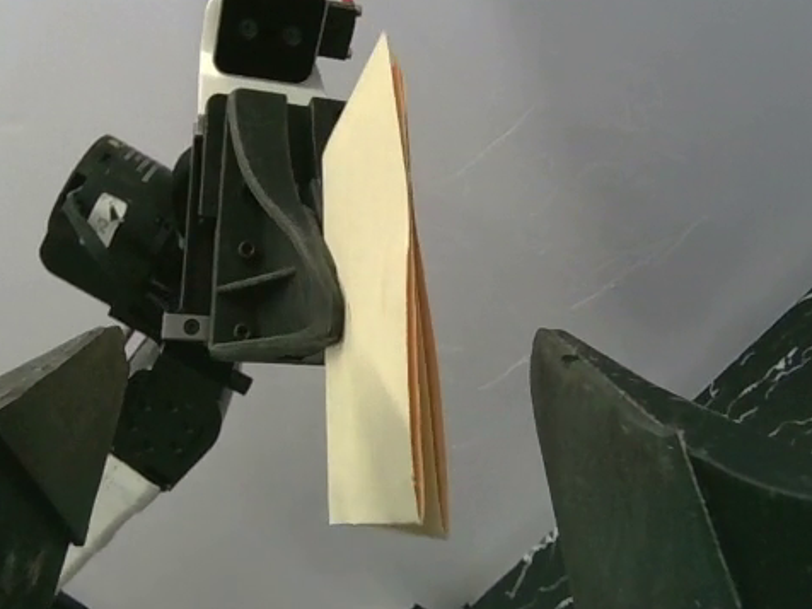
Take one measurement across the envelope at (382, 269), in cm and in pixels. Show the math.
True size ≈ 11.5 cm
Endpoints: (376, 45), (389, 526)
Apparent size = √((389 − 376)² + (526 − 45)²) = 481 px
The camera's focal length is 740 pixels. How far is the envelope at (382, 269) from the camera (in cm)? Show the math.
Distance = focal length × true size ÷ apparent size = 740 × 11.5 ÷ 481 = 17.7 cm
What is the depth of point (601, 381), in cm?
10.7
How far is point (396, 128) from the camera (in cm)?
17.5
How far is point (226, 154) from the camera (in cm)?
27.4
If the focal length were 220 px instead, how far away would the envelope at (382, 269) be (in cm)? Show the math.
Distance = focal length × true size ÷ apparent size = 220 × 11.5 ÷ 481 = 5.3 cm
